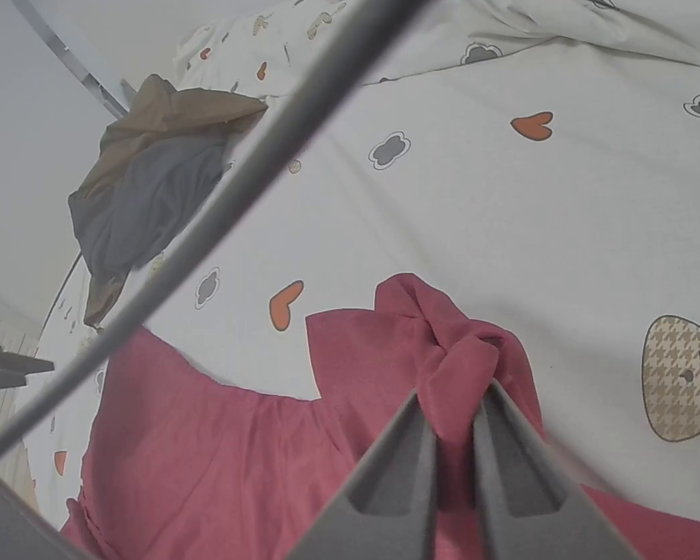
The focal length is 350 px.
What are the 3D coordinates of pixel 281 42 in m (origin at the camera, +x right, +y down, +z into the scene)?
(-0.173, -0.481, 0.639)

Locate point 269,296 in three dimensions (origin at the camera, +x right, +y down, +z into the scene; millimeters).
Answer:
(-71, 16, 322)

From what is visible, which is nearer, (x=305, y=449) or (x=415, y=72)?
(x=305, y=449)

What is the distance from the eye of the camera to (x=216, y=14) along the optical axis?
1062 millimetres

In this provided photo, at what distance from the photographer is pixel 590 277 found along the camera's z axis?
156mm

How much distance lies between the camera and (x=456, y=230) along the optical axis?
0.741 feet

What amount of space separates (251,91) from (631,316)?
2.671ft

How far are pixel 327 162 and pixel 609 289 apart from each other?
0.31 meters

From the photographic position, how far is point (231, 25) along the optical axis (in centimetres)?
90.7

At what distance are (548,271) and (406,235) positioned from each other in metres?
0.11

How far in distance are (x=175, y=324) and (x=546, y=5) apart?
515mm

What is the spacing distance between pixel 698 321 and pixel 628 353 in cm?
4.0

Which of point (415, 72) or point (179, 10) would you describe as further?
point (179, 10)

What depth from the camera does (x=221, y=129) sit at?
61.4 centimetres

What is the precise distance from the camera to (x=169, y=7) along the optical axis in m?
1.12

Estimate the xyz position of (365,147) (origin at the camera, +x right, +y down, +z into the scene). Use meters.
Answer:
(0.012, -0.136, 0.346)

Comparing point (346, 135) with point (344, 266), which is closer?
point (344, 266)

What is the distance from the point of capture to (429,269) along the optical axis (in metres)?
0.23

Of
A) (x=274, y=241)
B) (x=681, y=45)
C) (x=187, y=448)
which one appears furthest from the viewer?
(x=274, y=241)

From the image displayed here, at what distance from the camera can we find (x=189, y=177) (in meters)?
0.52

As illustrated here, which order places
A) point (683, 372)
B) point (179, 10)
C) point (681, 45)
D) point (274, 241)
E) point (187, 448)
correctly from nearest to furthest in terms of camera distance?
point (683, 372) < point (681, 45) < point (187, 448) < point (274, 241) < point (179, 10)

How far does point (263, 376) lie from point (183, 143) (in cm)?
42.3

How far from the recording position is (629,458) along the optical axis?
0.12m
